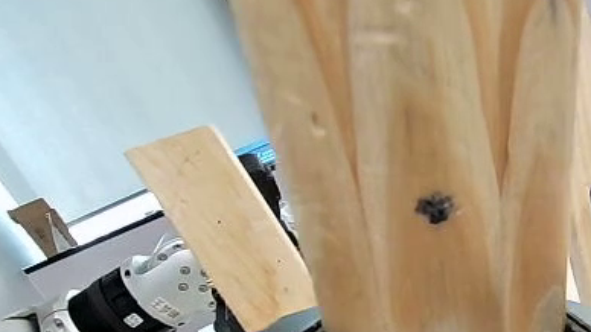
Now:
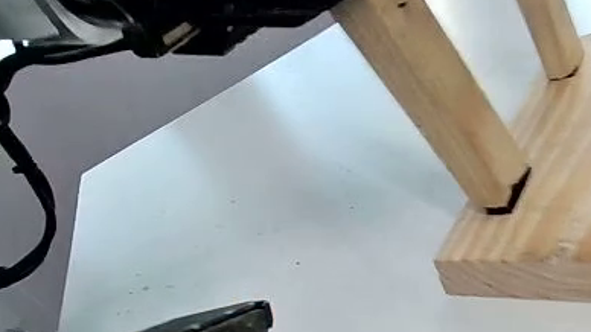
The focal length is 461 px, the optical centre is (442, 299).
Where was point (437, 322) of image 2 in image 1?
out of view
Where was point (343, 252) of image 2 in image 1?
out of view
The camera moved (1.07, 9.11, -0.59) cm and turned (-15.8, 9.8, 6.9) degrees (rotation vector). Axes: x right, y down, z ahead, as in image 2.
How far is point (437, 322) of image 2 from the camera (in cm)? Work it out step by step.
Same point in image 1: out of view, so can't triangulate
Depth by eye ≈ 21.8 cm
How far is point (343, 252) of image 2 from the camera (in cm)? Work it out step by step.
Same point in image 1: out of view, so can't triangulate
Depth by eye ≈ 29.5 cm
